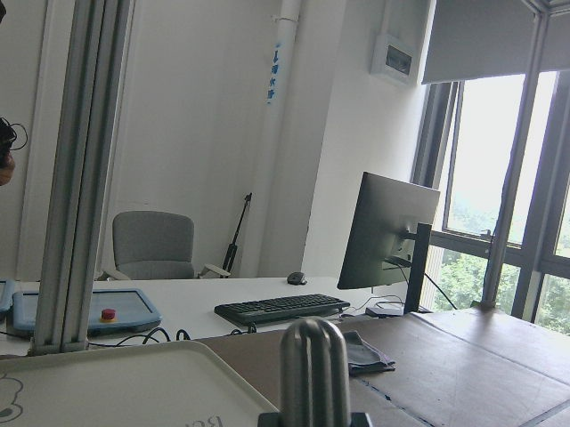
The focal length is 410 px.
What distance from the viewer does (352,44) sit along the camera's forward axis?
2.463 metres

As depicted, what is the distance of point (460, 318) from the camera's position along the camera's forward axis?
1122 mm

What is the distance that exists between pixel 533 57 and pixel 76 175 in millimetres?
1274

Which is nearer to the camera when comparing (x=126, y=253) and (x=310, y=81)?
(x=126, y=253)

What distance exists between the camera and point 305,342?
0.444 feet

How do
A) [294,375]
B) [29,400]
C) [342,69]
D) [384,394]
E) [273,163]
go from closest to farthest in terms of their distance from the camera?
[294,375] → [29,400] → [384,394] → [342,69] → [273,163]

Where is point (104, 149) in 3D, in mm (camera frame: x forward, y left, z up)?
(550, 240, 89)

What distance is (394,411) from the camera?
0.575 metres

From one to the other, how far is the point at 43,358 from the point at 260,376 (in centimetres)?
29.3

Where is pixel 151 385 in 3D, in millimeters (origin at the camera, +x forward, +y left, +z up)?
(535, 173, -220)

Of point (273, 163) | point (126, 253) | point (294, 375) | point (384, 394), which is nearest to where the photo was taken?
point (294, 375)

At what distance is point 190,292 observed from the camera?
4.342 feet

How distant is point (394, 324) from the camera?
98.1 centimetres

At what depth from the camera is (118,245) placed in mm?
2015

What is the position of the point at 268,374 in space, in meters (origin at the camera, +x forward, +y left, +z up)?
(0.625, 0.026, -0.240)

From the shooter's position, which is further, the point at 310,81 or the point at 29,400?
the point at 310,81

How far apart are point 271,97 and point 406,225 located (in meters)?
1.655

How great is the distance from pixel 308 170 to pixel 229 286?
4.004ft

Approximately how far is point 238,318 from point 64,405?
2.162ft

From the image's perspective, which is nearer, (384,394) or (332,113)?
(384,394)

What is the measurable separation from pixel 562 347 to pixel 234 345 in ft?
2.722

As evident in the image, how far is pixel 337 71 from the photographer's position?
7.951 feet

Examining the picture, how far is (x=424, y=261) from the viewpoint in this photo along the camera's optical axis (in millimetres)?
1241
